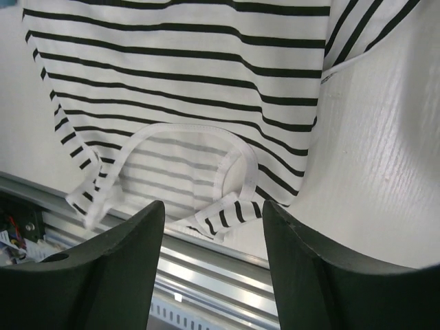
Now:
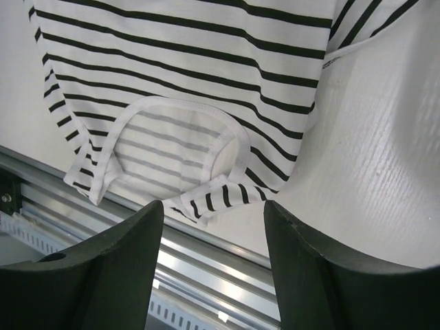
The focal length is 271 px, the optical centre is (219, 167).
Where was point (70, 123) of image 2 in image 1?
[82, 153]
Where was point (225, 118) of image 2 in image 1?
[230, 137]
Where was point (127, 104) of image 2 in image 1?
[132, 133]
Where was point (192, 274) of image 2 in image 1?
[213, 287]
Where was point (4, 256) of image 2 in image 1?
hidden
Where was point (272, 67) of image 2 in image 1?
[271, 90]
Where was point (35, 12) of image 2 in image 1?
[39, 53]
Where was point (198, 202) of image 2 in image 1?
[212, 220]
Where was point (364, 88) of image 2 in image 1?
[364, 98]
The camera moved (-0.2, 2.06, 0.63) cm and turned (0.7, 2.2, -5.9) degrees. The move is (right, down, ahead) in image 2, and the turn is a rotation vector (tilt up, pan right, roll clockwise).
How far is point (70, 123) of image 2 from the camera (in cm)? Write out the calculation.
Same point in image 1: (82, 153)
Lens distortion: small
Corrected for the turn = (82, 153) rotated by (-0.7, -2.2, 5.9) degrees = (71, 141)
Shift in y = 141 - 123 = 18 px
Pixels from centre = 141 - 167 = -26 px
Depth = (focal length · move down - pixels from centre · move ahead) / shift = (271 · 2.06 - (-26) · 0.63) / 18 = (558.26 - (-16.38)) / 18 = 574.64 / 18 = 31.9 cm
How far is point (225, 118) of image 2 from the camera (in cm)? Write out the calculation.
Same point in image 1: (230, 137)
Lens distortion: small
Corrected for the turn = (230, 137) rotated by (-0.7, -2.2, 5.9) degrees = (222, 141)
Shift in y = 141 - 118 = 23 px
Pixels from centre = 141 - 167 = -26 px
Depth = (focal length · move down - pixels from centre · move ahead) / shift = (271 · 2.06 - (-26) · 0.63) / 23 = (558.26 - (-16.38)) / 23 = 574.64 / 23 = 25.0 cm
